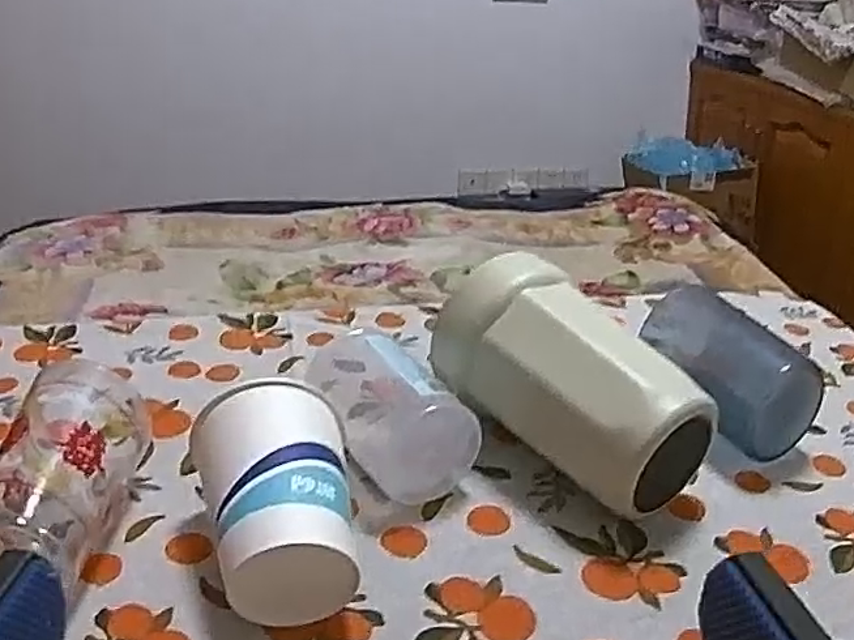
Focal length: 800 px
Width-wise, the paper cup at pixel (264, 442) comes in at 2 inches.
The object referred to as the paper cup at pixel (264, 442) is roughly 4 inches long.
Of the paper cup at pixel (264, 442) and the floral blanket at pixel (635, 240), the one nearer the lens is the paper cup.
